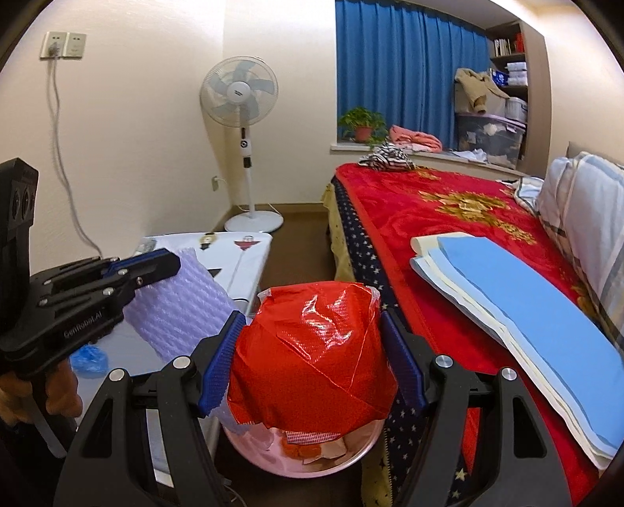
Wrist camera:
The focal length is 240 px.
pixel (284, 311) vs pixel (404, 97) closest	Pixel (284, 311).
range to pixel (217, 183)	145.4 centimeters.
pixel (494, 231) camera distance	47.0 centimeters.
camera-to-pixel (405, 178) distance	87.5 centimeters.
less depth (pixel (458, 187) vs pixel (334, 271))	Pixel (458, 187).
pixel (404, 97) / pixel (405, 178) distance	160.5 centimeters.
